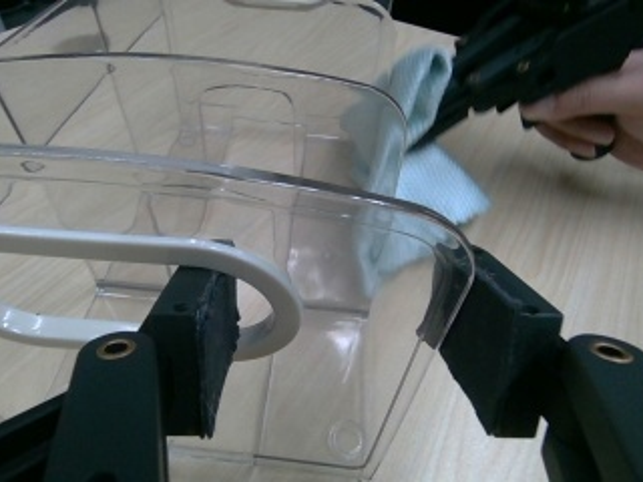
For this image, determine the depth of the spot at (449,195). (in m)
Around 0.26 metres.
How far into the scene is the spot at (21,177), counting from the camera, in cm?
The depth is 7 centimetres.
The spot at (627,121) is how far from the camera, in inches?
Depth: 10 inches.
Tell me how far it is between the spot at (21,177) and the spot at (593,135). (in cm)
It's about 28 centimetres.
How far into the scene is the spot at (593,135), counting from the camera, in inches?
10 inches.
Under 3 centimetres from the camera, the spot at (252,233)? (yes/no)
no
